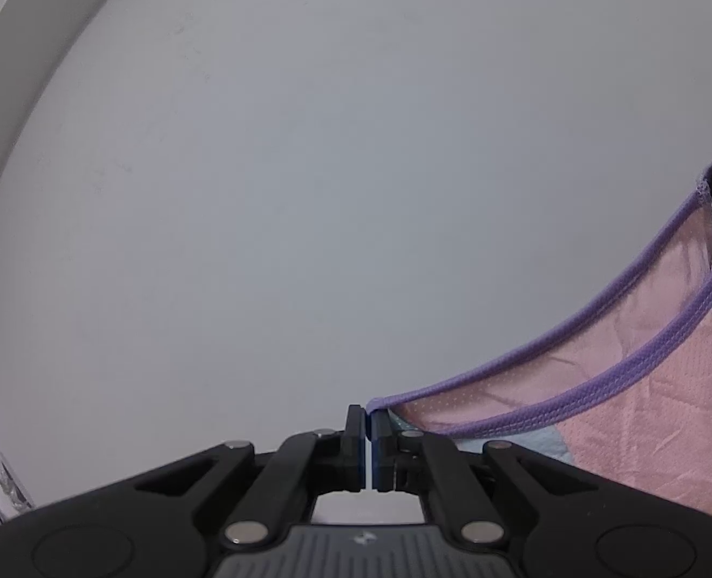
Question: What's the distance from my viewpoint to the point at (x=189, y=42), in meters?
Answer: 0.759 meters

Question: Kindly provide the distance between the point at (x=56, y=296) and the point at (x=189, y=42). Use meters.
Answer: 0.826 meters

Question: For this image, determine the depth of the point at (x=389, y=233). Use meters.
Answer: 0.726 meters

Question: Work out how far the point at (x=480, y=151) is from the point at (x=405, y=322). Use meters.
Answer: 0.346 meters

Question: How far away does the point at (x=480, y=151) sit from the point where this was shot, in meters?
Answer: 0.664 meters

